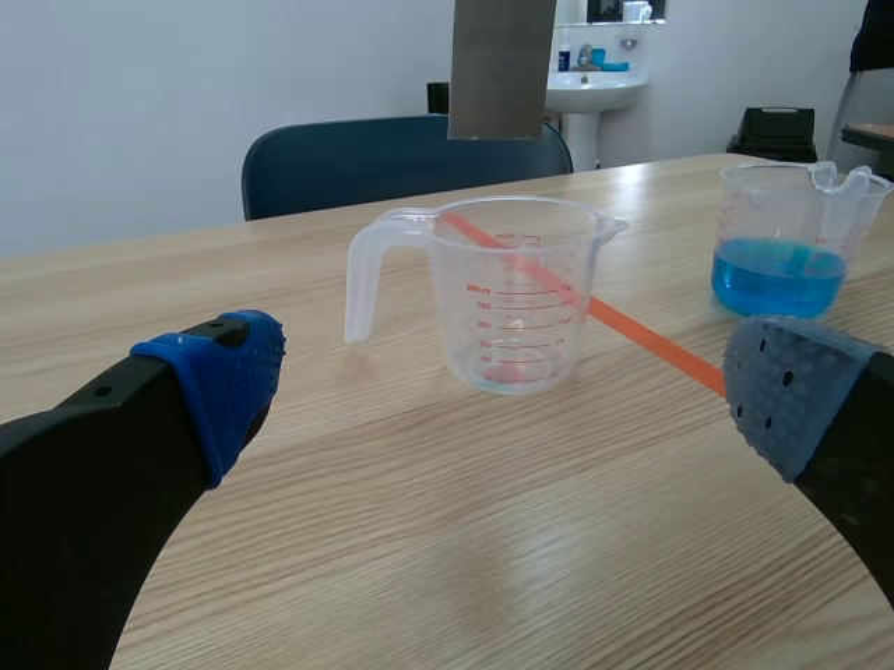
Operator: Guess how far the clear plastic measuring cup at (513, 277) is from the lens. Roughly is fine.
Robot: Seen from the camera, the clear plastic measuring cup at (513, 277) lies at a depth of 244 mm.
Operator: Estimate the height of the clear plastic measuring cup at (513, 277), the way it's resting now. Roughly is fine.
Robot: The clear plastic measuring cup at (513, 277) rises 87 mm from the table.
